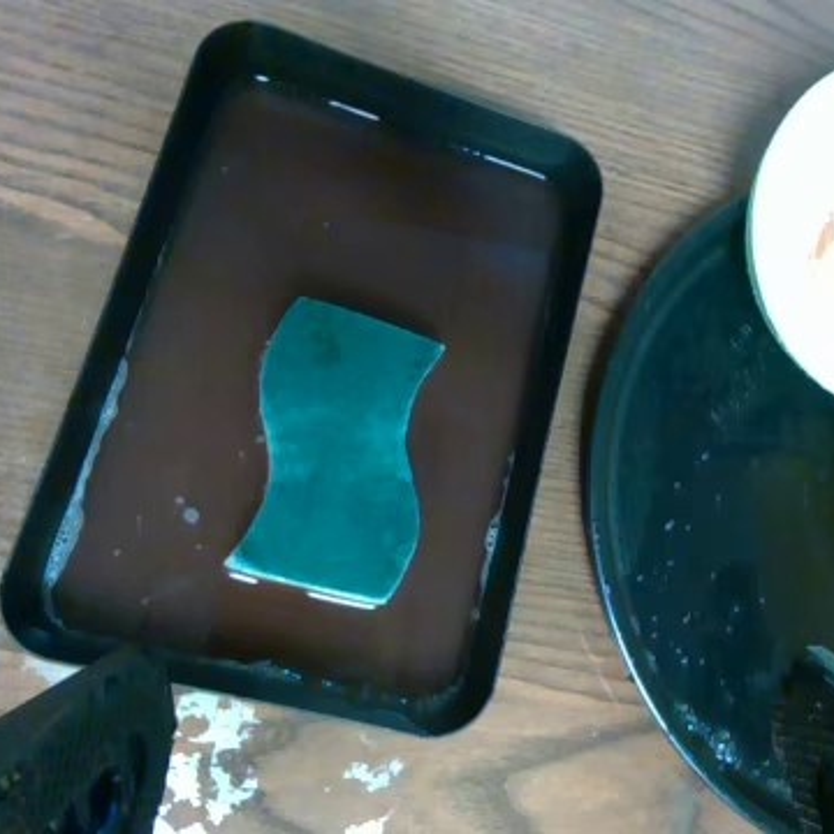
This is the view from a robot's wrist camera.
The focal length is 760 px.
How far off is the brown tray seen at (x=193, y=348) from the hand's fingertips? Use m. Just the number.

0.266

Which way is the black tray seen at (x=679, y=533), left or right of the gripper jaws?

right

how far forward must the claw go to be level with the teal sponge seen at (x=337, y=452)
Use m. Just the number.

0.212

Determine if the end effector, advanced 0.1 m along its pointing direction, would still be short of the black tray seen at (x=679, y=533). Reply YES or NO.

YES

The teal sponge seen at (x=337, y=452), left of the hand or right of it?

left

